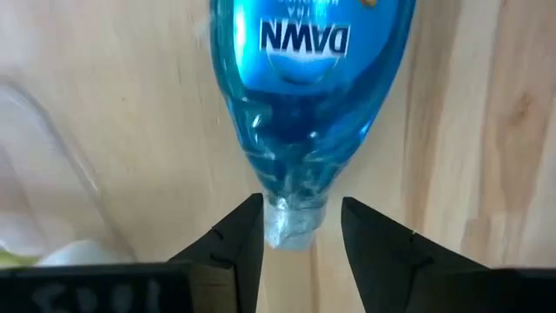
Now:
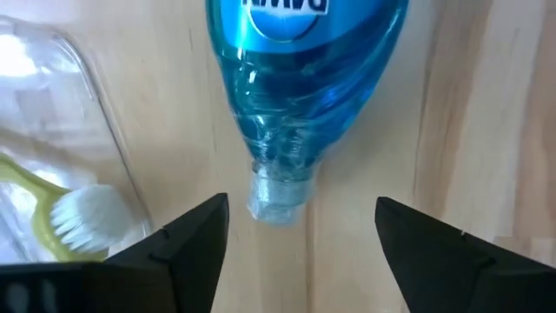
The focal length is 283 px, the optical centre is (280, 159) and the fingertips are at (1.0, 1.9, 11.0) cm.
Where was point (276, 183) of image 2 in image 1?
[295, 213]
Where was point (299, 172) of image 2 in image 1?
[317, 200]
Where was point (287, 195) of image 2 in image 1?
[306, 222]
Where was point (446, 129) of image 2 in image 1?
[426, 138]
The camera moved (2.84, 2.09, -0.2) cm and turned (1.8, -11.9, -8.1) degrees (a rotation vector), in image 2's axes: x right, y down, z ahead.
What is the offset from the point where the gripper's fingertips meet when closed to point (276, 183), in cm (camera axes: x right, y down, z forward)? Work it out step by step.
In image 1: (295, 213)
Lens distortion: small
With the camera's turn undone = (295, 213) rotated by (-1.8, 11.9, 8.1) degrees = (347, 230)
Shift in x = 347 - 276 = 71 px
Pixels from centre = 347 - 280 = 67 px
Depth = (focal length * move right - pixels from centre * move ahead) / shift = (283 * 2.84 - 67 * (-0.2)) / 71 = (803.72 - (-13.4)) / 71 = 817.12 / 71 = 11.5 cm
Right of the camera = (x - centre x) * depth / focal length = (276 - 280) * 11.5 / 283 = -0.2 cm
Down from the camera = (y - centre y) * depth / focal length = (183 - 159) * 11.5 / 283 = 1.0 cm
Offset = (right, down, depth) - fingertips = (-0.2, 1.0, 11.5) - (1.0, 1.9, 11.0) = (-1.2, -0.9, 0.5) cm
Between the fingers? maybe
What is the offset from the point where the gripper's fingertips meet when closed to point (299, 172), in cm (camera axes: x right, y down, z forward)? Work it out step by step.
In image 1: (317, 200)
Lens distortion: small
With the camera's turn undone = (317, 200) rotated by (-1.8, 11.9, 8.1) degrees = (372, 221)
Shift in x = 372 - 299 = 73 px
Pixels from centre = 372 - 280 = 92 px
Depth = (focal length * move right - pixels from centre * move ahead) / shift = (283 * 2.84 - 92 * (-0.2)) / 73 = (803.72 - (-18.4)) / 73 = 822.12 / 73 = 11.3 cm
Right of the camera = (x - centre x) * depth / focal length = (299 - 280) * 11.3 / 283 = 0.8 cm
Down from the camera = (y - centre y) * depth / focal length = (172 - 159) * 11.3 / 283 = 0.5 cm
Offset = (right, down, depth) - fingertips = (0.8, 0.5, 11.3) - (1.0, 1.9, 11.0) = (-0.2, -1.4, 0.3) cm
Between the fingers? maybe
